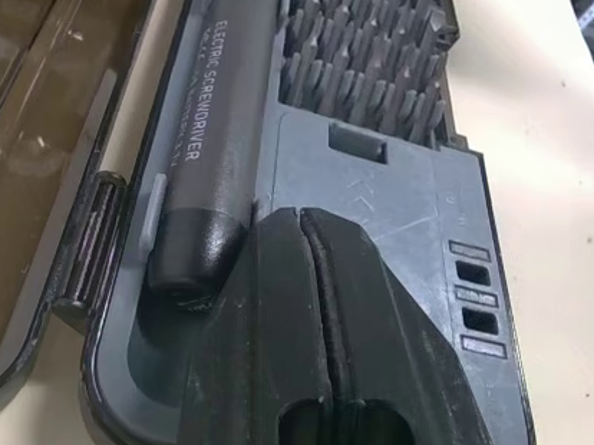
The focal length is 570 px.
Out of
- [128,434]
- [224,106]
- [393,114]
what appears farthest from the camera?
[393,114]

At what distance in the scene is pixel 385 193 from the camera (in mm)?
126

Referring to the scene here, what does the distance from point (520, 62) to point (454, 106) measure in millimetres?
50

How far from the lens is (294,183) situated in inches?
4.60

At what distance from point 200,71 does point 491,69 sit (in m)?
0.12

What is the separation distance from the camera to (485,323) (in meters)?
0.12

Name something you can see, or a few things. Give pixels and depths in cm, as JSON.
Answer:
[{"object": "dark electric screwdriver", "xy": [217, 81], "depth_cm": 11.8}]

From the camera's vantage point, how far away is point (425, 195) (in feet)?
0.43

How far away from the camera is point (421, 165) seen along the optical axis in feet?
0.44

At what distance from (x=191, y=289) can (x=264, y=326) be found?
3.4 centimetres

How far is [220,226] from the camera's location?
0.10 meters

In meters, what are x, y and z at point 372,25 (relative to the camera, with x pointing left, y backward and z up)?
(-0.021, -0.158, 0.056)

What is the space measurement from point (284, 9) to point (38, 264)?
0.09 m

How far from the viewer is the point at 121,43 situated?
0.14 meters

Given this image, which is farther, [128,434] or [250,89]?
[250,89]

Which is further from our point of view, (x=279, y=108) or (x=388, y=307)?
(x=279, y=108)

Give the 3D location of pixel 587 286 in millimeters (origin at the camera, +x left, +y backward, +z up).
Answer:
(-79, -162, -17)

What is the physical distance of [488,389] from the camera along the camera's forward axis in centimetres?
11.1
